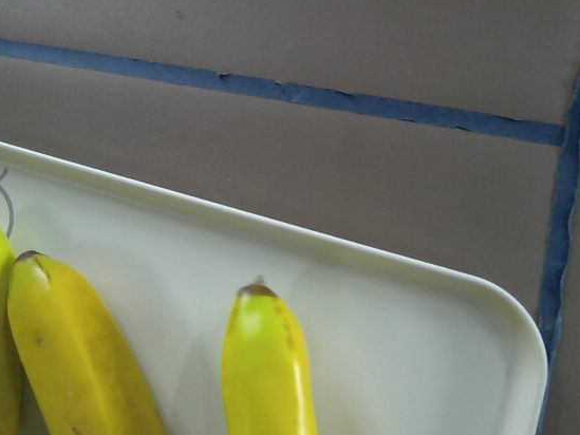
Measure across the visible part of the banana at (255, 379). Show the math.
True size ~ 3.3 cm
Edges: (222, 384), (308, 372)
Apparent size = sqrt((308 - 222)**2 + (384 - 372)**2) = 87 px
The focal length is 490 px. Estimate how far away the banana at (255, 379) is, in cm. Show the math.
Depth = focal length * true size / apparent size = 490 * 3.3 / 87 = 18.6 cm
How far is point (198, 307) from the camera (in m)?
0.23
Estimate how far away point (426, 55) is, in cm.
23.0
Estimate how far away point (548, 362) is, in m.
0.20
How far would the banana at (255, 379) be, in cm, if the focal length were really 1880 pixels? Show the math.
Depth = focal length * true size / apparent size = 1880 * 3.3 / 87 = 71.3 cm
